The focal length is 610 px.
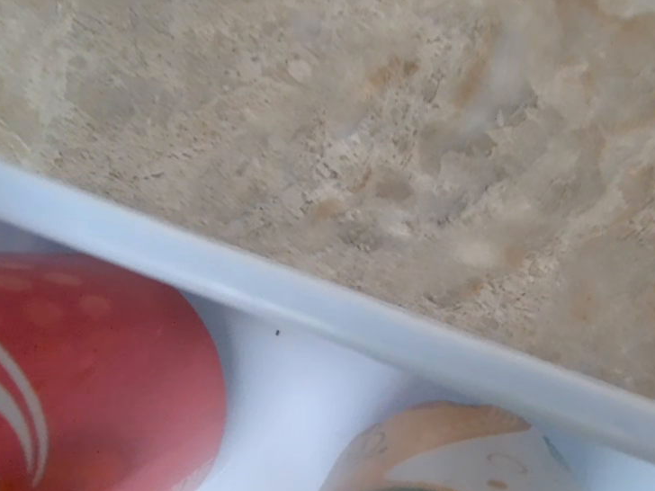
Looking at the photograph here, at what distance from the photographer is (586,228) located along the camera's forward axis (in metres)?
0.141

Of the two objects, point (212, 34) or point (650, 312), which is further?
point (212, 34)

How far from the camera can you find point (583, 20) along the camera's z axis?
0.466 feet

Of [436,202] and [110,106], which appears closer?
[436,202]

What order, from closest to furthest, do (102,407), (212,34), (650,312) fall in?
(102,407) < (650,312) < (212,34)

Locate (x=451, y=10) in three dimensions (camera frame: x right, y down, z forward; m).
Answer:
(0.031, -0.051, 0.150)

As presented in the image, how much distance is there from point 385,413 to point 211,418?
4.2cm

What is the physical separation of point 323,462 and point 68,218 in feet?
0.321

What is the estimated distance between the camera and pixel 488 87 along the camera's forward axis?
0.485 ft

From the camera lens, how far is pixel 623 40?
139 millimetres

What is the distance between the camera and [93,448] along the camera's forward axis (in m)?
0.108

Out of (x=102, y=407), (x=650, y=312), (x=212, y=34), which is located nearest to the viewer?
(x=102, y=407)

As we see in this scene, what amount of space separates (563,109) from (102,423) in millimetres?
116

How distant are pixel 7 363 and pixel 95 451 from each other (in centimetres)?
2.1

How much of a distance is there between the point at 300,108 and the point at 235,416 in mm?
75

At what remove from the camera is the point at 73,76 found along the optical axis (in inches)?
6.93

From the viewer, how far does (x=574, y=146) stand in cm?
14.2

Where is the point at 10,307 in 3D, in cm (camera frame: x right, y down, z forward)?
(-4.8, 1.0, 10.6)

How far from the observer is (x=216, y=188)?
0.166 meters

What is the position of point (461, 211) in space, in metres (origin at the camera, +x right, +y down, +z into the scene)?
(0.034, -0.007, 0.149)

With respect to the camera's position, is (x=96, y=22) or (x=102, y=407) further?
(x=96, y=22)

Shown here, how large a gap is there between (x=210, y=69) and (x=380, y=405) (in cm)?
8.9

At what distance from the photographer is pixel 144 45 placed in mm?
171
